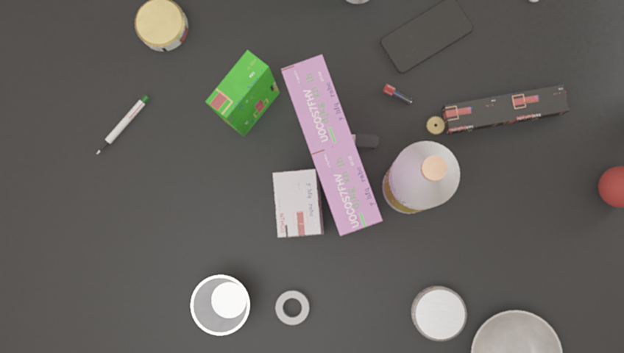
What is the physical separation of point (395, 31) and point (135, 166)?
49.7 cm

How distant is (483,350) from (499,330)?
0.134 ft

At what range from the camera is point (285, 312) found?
1.103 metres

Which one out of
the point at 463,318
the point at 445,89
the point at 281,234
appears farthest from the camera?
the point at 445,89

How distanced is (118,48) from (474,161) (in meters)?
0.640

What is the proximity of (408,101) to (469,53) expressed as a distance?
0.443 feet

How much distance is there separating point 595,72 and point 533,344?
0.462 metres

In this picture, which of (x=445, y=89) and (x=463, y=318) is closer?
(x=463, y=318)

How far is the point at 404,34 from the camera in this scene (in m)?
1.129

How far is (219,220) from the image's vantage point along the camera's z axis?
1.123 meters

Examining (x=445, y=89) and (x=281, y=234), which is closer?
(x=281, y=234)

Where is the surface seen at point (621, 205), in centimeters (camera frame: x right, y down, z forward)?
(48.9, 4.6, 105.5)

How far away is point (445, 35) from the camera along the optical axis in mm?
1126

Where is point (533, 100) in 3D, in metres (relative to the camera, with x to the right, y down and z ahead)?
(0.359, -0.123, 1.080)

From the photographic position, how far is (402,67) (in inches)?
44.26

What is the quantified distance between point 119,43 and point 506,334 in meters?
0.814

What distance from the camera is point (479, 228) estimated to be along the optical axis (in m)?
1.102

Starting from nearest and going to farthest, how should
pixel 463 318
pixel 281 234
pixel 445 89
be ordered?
1. pixel 281 234
2. pixel 463 318
3. pixel 445 89

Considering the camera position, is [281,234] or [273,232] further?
[273,232]

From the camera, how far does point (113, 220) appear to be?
3.710 feet

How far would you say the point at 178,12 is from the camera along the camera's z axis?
1.122 metres

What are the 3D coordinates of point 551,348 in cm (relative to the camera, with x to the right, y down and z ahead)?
(37.9, 27.3, 105.6)

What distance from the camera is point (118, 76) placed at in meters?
1.153
